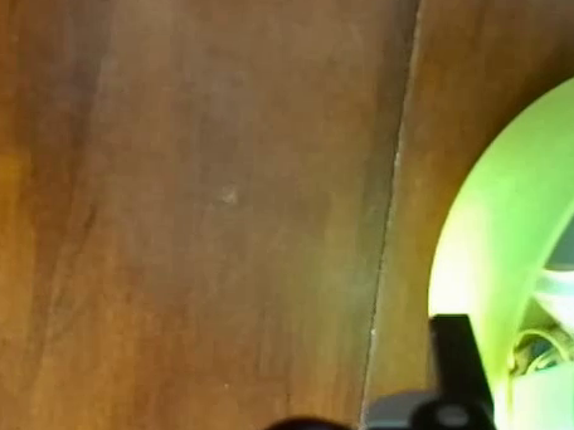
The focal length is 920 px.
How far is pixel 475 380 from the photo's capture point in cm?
13.8

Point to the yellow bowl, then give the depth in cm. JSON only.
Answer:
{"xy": [491, 200], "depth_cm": 18.5}

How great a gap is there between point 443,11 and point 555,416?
85 mm

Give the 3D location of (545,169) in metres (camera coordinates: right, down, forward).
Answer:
(0.049, -0.009, 0.173)

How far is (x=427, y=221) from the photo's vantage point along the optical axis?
0.203 metres

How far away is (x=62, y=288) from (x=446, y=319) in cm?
7.1

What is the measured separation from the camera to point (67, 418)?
18.4 centimetres

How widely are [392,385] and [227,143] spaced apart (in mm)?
74

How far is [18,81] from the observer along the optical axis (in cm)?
16.0

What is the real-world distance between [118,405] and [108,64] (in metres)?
0.068

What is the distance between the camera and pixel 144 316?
0.601 ft

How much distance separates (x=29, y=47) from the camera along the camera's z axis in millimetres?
159

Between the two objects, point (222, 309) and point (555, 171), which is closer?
point (555, 171)

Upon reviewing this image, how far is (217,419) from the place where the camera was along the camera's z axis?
19.8 centimetres

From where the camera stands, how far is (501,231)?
0.572 ft

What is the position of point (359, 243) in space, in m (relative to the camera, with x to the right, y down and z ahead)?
(0.016, 0.006, 0.198)

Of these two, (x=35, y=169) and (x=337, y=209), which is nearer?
(x=35, y=169)

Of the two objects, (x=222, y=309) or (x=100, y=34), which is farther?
(x=222, y=309)
